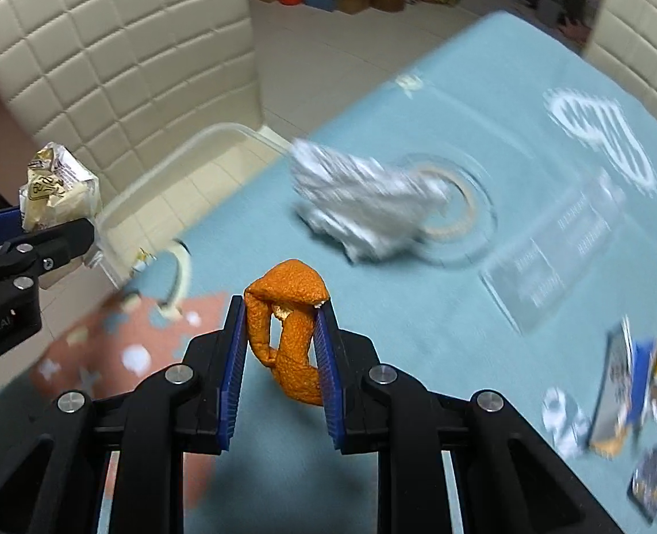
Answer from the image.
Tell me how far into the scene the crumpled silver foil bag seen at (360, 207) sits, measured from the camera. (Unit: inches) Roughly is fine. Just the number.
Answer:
7
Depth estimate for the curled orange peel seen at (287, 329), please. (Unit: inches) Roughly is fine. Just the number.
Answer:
4
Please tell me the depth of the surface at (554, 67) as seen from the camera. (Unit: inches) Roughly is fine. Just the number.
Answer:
13
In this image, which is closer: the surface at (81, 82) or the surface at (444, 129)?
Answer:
surface at (444, 129)
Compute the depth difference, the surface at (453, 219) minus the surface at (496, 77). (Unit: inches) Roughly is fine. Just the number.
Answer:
-3
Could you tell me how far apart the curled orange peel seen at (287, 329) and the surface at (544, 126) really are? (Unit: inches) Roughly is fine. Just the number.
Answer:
12
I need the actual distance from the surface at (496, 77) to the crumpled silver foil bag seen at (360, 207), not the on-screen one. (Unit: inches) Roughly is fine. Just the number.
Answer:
10
